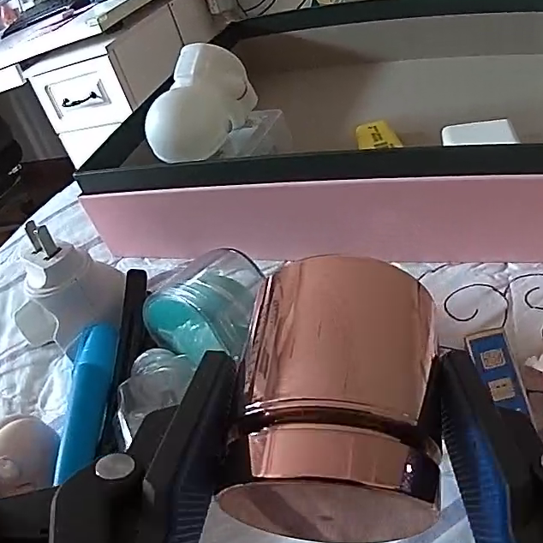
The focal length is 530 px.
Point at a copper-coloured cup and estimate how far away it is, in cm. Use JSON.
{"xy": [335, 423], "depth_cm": 9.1}
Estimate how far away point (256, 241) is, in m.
0.251
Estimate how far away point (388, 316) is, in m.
0.107
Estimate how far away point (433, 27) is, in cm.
38.0
